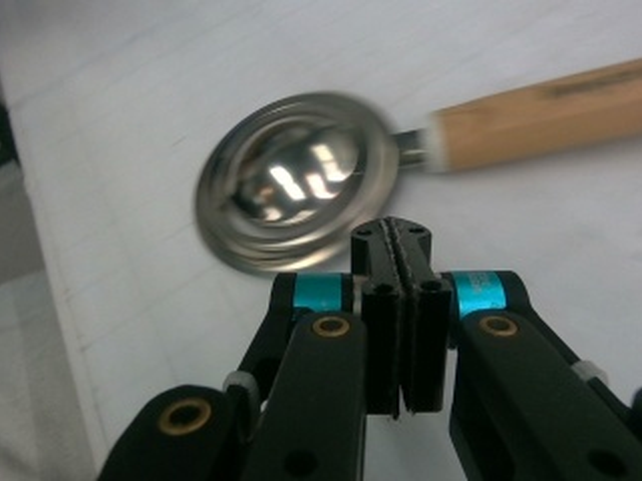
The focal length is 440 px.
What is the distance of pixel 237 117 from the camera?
6.86 inches

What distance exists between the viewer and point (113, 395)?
0.128 metres

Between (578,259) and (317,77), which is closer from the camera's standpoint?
(578,259)

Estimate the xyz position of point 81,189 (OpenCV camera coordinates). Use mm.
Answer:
(-93, -20, 173)

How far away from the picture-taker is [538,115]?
0.120 meters

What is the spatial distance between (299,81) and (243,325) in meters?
0.103

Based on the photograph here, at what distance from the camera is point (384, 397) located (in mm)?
75

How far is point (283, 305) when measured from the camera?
82 millimetres

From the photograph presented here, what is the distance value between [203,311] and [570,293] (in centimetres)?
10.5

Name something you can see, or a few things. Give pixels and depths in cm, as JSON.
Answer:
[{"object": "bowl", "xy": [291, 181], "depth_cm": 15.0}]

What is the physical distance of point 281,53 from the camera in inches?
7.43

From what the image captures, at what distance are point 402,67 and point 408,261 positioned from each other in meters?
0.113

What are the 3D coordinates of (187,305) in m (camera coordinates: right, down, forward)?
(-0.041, 0.020, 0.137)

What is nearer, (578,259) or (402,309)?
(402,309)

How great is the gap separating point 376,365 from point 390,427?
0.140 ft

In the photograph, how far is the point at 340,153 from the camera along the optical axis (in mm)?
150

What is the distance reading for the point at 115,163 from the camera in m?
0.176

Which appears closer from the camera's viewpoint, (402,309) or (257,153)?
(402,309)
